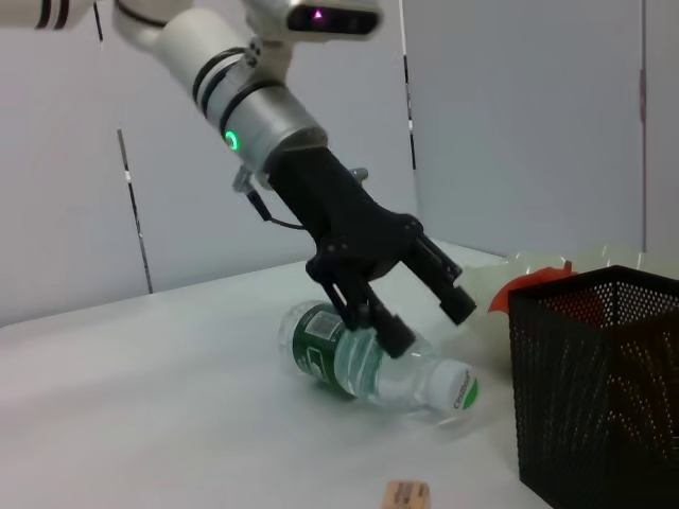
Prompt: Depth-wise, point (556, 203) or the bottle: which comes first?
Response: bottle

